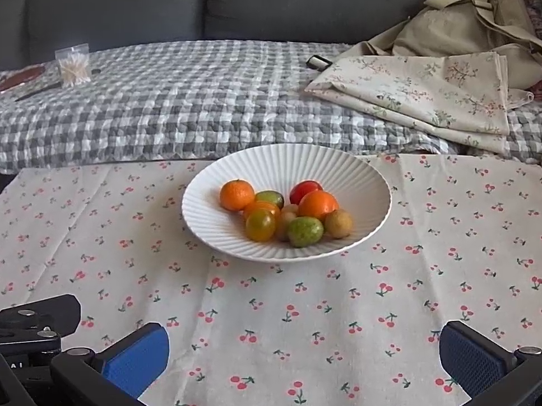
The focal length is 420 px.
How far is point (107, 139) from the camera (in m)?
0.559
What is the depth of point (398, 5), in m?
0.861
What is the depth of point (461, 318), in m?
0.338
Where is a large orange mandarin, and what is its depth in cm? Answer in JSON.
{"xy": [318, 203], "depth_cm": 39.6}
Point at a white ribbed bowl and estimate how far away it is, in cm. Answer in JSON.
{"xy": [277, 168], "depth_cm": 49.3}
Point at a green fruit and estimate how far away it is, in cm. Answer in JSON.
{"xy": [305, 231], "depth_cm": 37.3}
